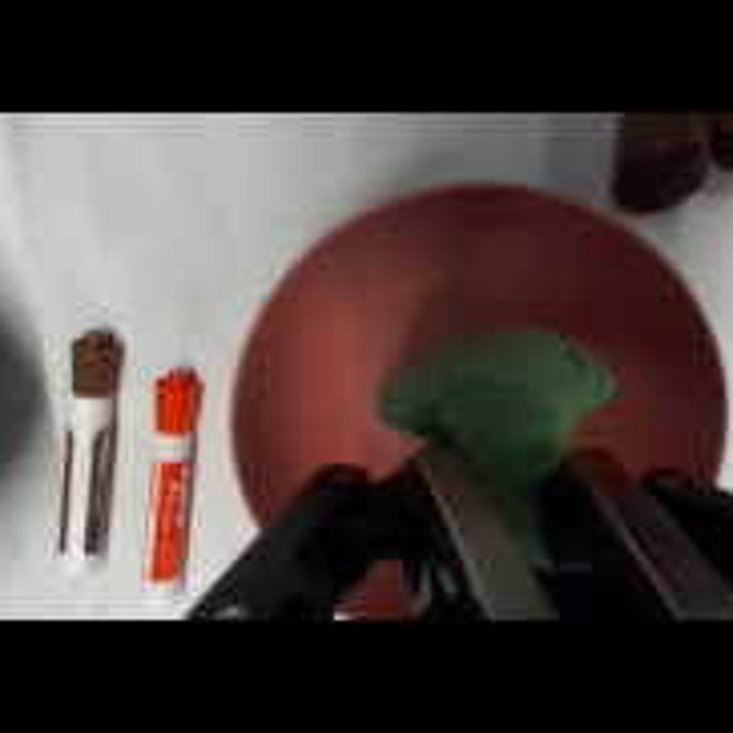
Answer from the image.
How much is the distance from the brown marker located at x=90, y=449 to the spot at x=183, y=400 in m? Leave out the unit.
0.052

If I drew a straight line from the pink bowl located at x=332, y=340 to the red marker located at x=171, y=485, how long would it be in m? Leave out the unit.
0.106

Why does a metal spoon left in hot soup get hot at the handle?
Metal conducts heat well, so heat travels from the soup up the spoon to the handle.

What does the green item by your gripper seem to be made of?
Soft fabric, it seems

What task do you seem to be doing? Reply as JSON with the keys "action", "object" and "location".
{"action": "picking up or placing", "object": "soft green item", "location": "reddish bowl"}

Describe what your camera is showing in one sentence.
Your gripper is over a reddish bowl with a soft green item between its fingers, while a brown marker and a red marker lie on the white surface to the left.

